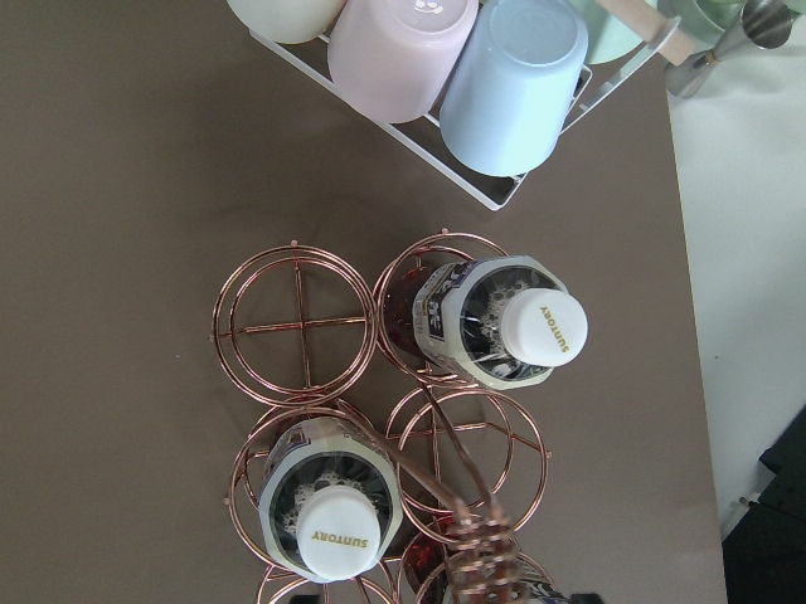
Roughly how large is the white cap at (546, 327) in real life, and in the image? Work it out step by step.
Actual size ≈ 3.3 cm
Edge pixels: (501, 327), (587, 327)
Size in pixels = 587 − 501 = 86 px
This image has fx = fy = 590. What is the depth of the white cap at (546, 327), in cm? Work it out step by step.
Distance from the camera = focal length × actual size / size in pixels = 590 × 3.3 / 86 = 22.6 cm
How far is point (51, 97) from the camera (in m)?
0.409
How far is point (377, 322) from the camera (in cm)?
36.0
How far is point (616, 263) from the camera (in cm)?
46.3
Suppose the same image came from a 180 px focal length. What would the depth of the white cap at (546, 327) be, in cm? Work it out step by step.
Distance from the camera = focal length × actual size / size in pixels = 180 × 3.3 / 86 = 6.9 cm
